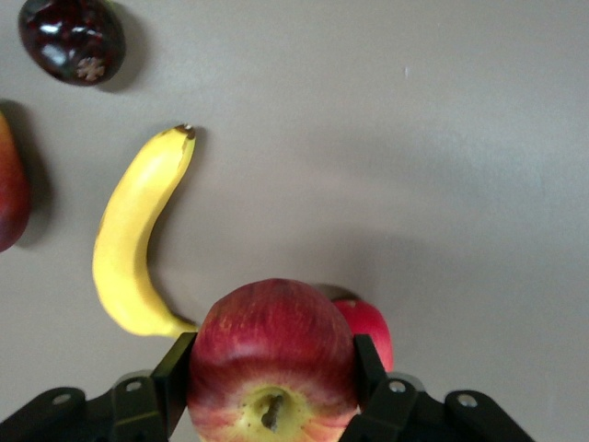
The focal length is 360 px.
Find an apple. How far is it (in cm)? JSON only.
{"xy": [273, 359], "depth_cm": 12.1}
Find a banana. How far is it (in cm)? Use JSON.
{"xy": [134, 245], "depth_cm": 27.9}
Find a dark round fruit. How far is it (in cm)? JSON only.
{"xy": [72, 39], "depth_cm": 22.3}
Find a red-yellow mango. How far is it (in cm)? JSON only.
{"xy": [11, 190], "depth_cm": 26.4}
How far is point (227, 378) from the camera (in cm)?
12.2
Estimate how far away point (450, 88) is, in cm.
27.5
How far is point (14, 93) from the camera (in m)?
0.278
